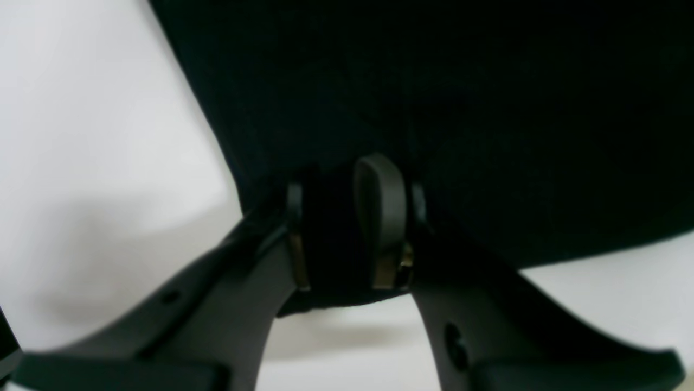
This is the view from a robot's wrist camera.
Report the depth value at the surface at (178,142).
5.4 inches from the camera.
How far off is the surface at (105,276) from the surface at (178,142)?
The distance is about 4.2 inches.
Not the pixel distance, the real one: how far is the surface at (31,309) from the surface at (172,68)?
roughly 8.2 inches
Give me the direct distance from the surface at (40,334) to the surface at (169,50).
Approximately 9.0 inches.
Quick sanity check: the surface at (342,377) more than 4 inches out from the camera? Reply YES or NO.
YES.
